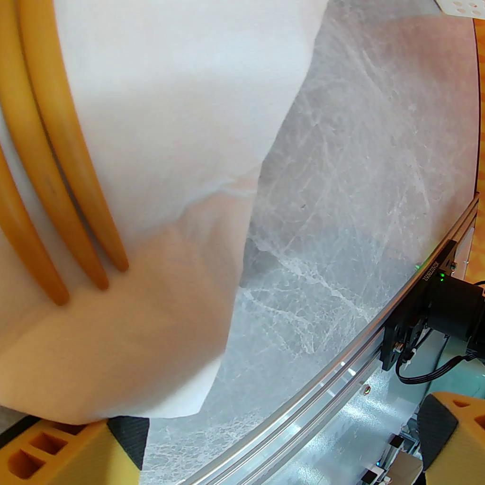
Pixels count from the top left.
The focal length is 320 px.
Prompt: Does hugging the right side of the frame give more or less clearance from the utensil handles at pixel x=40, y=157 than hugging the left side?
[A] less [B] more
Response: [B] more

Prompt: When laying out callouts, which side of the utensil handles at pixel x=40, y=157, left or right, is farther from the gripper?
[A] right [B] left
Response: [B] left

